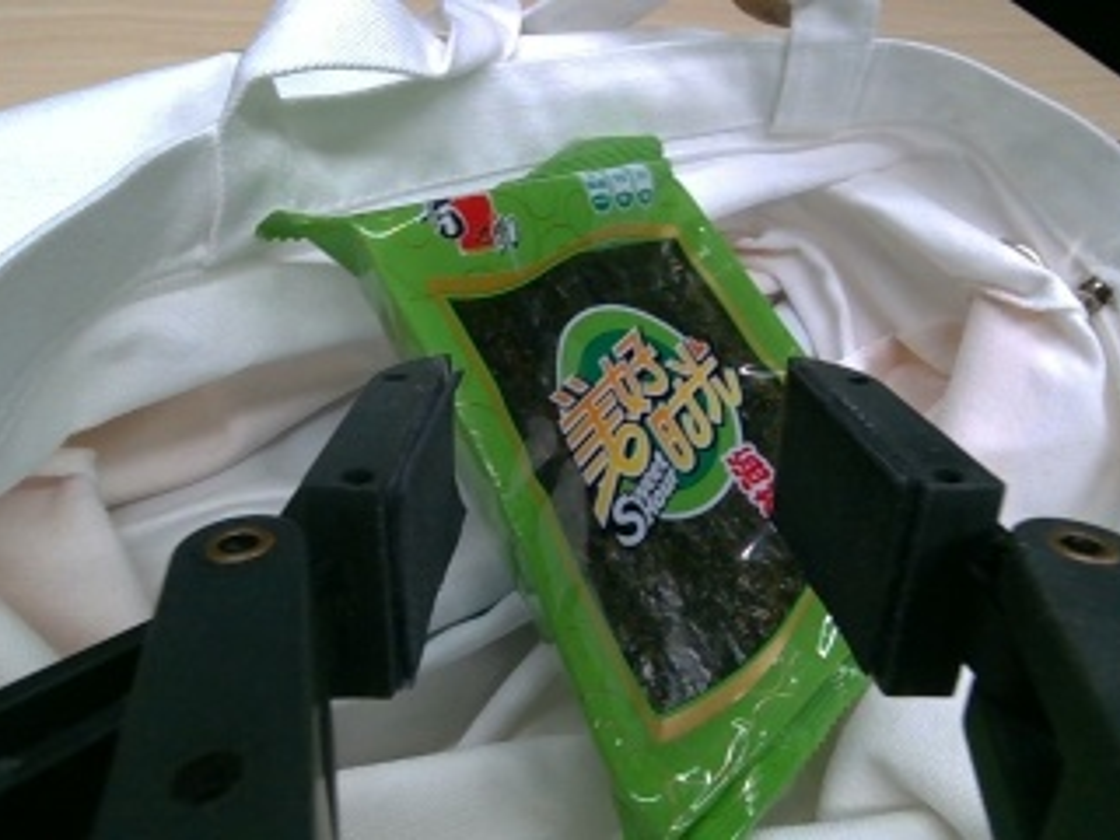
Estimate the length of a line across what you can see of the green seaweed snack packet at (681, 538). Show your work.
Real size ≈ 12.7 cm
Opposite edges: (472, 196), (811, 752)
Size in the image = sqrt((811 - 472)^2 + (752 - 196)^2) = 651 px
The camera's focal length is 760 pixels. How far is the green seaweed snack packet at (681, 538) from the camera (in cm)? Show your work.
Distance = focal length * real size / size in the image = 760 * 12.7 / 651 = 14.8 cm
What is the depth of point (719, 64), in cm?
21.8
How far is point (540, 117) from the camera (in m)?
0.200
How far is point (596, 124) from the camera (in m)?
0.209
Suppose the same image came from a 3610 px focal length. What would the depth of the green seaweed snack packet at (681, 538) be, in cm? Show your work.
Distance = focal length * real size / size in the image = 3610 * 12.7 / 651 = 70.4 cm
